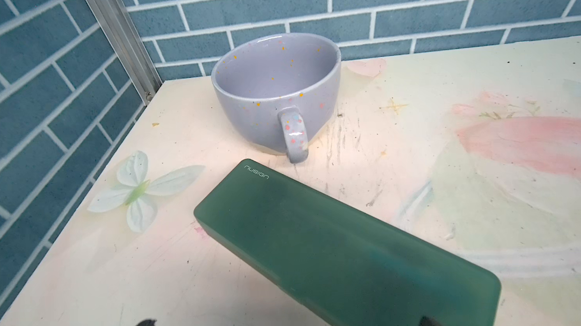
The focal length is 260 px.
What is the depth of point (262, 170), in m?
0.237
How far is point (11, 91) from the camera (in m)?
0.273
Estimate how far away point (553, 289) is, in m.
0.158
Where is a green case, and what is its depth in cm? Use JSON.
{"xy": [373, 278], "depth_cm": 16.7}
